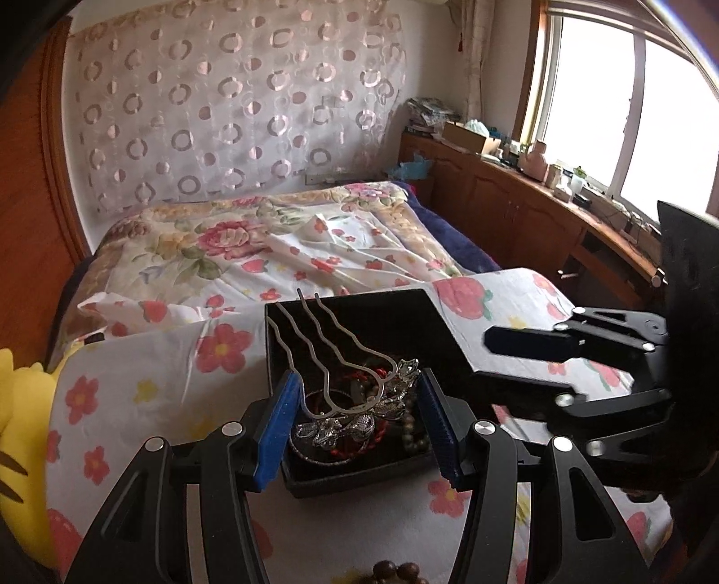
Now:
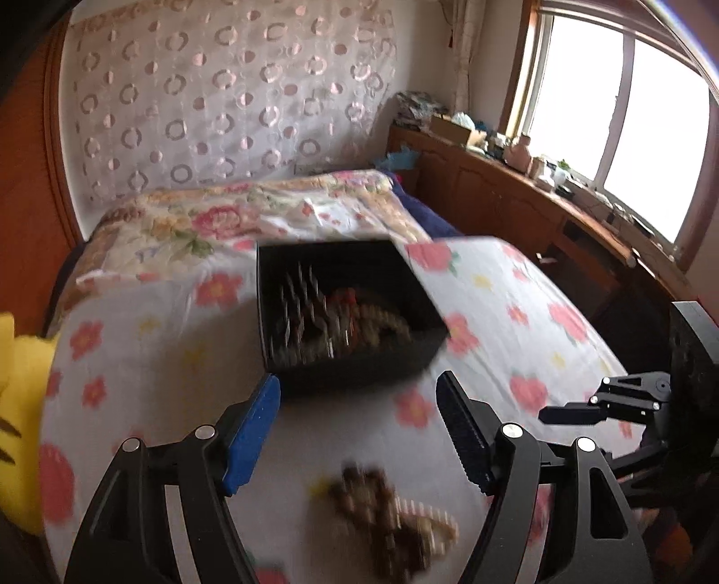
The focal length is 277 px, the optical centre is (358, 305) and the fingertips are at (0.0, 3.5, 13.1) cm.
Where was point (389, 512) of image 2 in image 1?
out of view
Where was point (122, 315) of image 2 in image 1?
[119, 373]
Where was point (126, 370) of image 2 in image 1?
[126, 442]
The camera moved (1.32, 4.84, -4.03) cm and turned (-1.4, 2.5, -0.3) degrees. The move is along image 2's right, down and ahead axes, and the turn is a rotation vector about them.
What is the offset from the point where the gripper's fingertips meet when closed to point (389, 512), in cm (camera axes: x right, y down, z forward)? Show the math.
Same point in image 1: out of view, so can't triangulate
Depth by eye ≈ 12.6 cm
Right of the camera ≈ 1.8 cm
Down from the camera ≈ 12.0 cm
Offset = (right, down, depth) - fingertips = (1.8, 12.0, 12.6) - (0.0, 3.5, 13.1) = (1.8, 8.5, -0.5) cm
If I closed now, would that point be between the fingertips? no
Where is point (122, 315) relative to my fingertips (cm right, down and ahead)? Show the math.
Same point in image 1: (119, 373)
Lens distortion: too large to triangulate
Depth by eye ≈ 21.4 cm
Right of the camera ≈ -25.2 cm
Down from the camera ≈ 1.0 cm
Offset = (right, down, depth) - fingertips = (-25.2, 1.0, 21.4) - (0.0, 3.5, 13.1) = (-25.2, -2.5, 8.3) cm
If I closed now, would that point be between the fingertips? no
